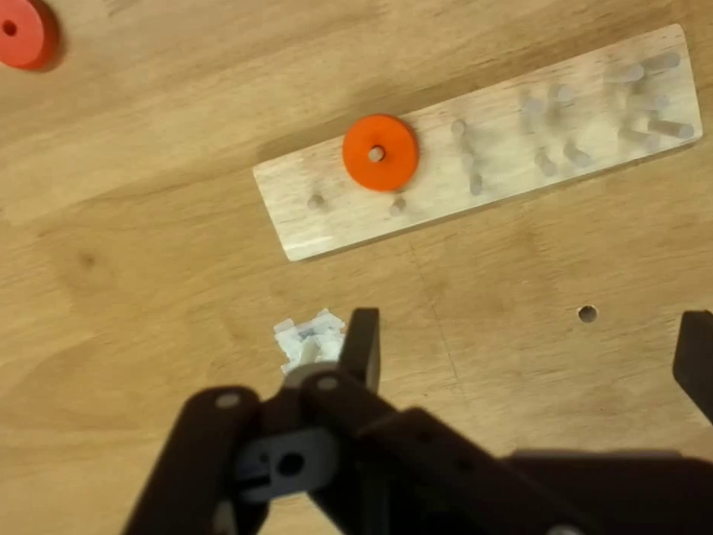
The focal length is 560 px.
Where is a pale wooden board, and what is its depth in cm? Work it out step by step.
Location: (342, 228)
Edge pixels: (267, 211), (694, 81)
Apparent size = √((694 - 267)² + (211 - 81)²) = 446 px
Actual size ≈ 21.2 cm
Depth = focal length · actual size / apparent size = 560 · 21.2 / 446 = 26.6 cm
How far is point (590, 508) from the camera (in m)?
0.08
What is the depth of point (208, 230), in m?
0.31
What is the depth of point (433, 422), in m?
0.10
